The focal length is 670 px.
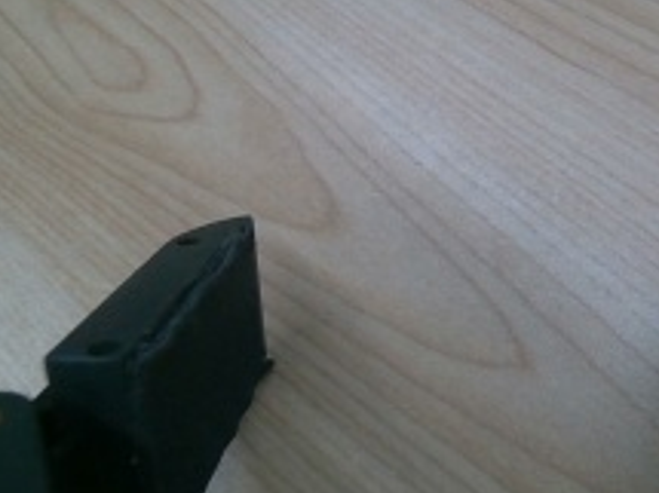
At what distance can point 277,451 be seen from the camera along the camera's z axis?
101mm

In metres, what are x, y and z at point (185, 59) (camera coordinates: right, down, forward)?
(-0.028, -0.038, 0.138)

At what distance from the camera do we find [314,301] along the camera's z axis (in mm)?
111

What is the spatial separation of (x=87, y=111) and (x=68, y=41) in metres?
0.020

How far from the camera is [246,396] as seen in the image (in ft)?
0.287

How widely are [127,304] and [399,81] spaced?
0.251 ft

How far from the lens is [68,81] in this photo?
140mm

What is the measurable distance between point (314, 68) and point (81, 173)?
4.7 centimetres

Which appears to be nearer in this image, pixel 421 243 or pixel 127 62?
pixel 421 243

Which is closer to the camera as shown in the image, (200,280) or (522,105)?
(200,280)

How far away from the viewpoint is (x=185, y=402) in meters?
0.070

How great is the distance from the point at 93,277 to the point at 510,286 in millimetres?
69

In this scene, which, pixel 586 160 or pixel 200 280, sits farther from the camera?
pixel 586 160

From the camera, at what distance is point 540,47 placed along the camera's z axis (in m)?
0.127

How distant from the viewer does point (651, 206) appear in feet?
0.353

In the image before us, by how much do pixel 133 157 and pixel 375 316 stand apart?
0.181ft

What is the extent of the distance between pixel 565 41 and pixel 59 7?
4.20 inches

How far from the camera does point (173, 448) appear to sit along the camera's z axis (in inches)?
2.68

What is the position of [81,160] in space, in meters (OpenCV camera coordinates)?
(-0.044, -0.016, 0.130)

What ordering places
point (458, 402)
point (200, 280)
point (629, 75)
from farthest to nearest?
point (629, 75) → point (458, 402) → point (200, 280)

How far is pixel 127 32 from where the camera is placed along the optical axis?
0.144m

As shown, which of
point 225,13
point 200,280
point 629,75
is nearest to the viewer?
point 200,280

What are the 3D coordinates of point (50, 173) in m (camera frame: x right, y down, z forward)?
(-0.049, -0.014, 0.130)
